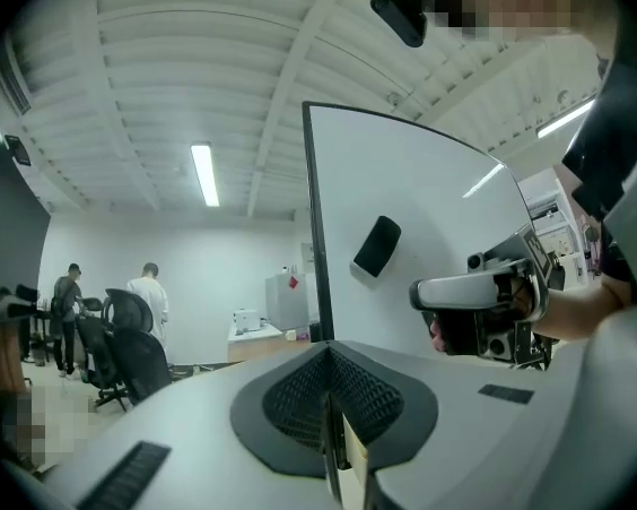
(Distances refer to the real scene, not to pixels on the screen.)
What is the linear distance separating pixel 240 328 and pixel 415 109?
3.36 m

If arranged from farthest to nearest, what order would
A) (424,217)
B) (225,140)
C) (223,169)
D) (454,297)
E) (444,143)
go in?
(223,169) → (225,140) → (444,143) → (424,217) → (454,297)

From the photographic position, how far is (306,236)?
3.57 meters

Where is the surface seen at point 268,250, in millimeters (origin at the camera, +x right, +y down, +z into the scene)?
(-983, -88, 3281)

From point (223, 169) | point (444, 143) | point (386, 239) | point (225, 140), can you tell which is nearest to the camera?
point (386, 239)

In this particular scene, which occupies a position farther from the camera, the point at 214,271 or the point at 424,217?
the point at 214,271

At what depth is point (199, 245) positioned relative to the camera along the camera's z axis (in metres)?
2.72

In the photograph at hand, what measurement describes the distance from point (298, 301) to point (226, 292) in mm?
1277

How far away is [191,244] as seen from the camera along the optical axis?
104.66 inches

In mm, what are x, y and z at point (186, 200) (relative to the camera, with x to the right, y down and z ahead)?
(-2462, -1000, 2692)

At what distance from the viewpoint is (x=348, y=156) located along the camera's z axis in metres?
0.37

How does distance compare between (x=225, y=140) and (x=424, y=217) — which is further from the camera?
(x=225, y=140)

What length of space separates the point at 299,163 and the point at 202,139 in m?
1.31

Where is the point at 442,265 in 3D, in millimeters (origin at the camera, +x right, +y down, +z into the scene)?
(283, 24, 337)

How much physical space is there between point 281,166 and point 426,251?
2475 millimetres

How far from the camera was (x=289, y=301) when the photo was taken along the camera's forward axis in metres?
2.67

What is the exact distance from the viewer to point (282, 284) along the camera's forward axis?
8.782 feet

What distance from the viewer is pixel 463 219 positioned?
38.7 cm

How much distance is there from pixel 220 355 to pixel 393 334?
10.439 feet

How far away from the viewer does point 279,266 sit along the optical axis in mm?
3312

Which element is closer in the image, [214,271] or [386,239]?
[386,239]

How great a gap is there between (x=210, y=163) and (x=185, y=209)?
5.959ft

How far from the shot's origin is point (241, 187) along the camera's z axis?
2.61 meters
